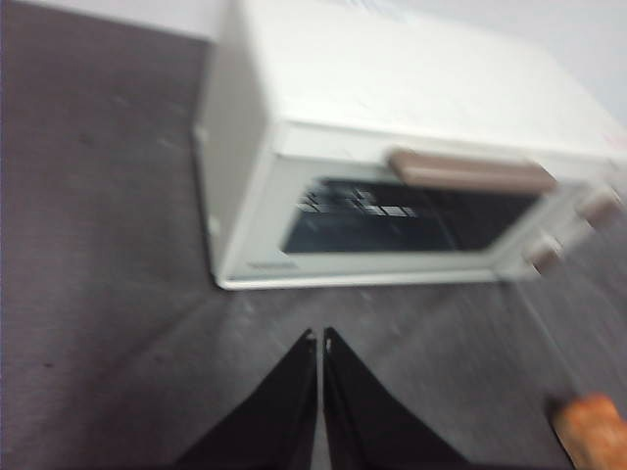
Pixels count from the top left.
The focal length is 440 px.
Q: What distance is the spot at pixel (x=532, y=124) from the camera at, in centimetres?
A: 34.8 cm
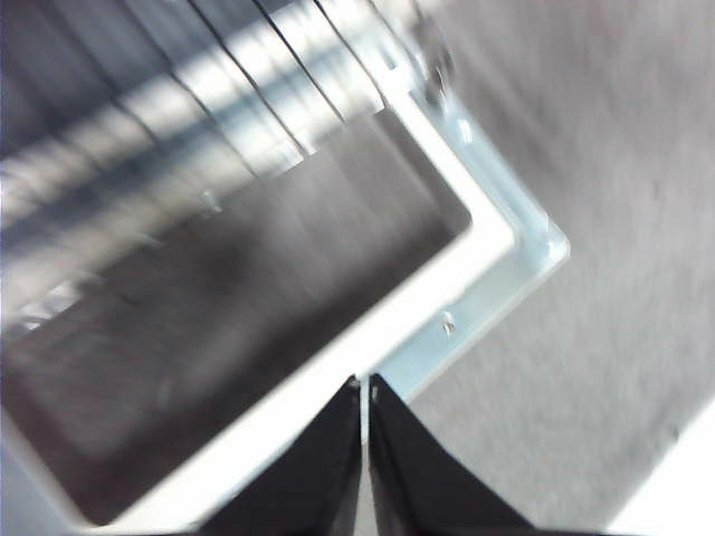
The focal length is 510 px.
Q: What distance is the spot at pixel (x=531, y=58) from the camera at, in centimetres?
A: 35.8 cm
